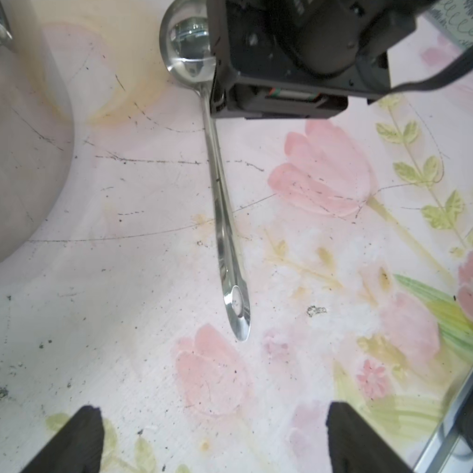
- To center the gripper on the spoon at (184, 39), go left or right?
- Confirmed: left.
- Along the line the hand is pointing, how far ahead of the fingertips does the spoon at (184, 39) lie? (in meters)
- That'd be 0.276m.
